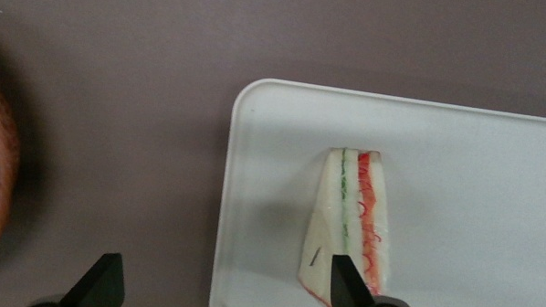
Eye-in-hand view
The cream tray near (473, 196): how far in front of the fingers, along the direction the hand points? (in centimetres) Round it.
17 cm

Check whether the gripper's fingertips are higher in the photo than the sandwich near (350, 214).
no

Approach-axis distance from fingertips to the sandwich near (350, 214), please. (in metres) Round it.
0.13 m

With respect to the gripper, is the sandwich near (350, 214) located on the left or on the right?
right

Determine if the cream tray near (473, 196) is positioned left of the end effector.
no

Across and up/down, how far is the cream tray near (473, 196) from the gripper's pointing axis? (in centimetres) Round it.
right 22 cm, down 3 cm

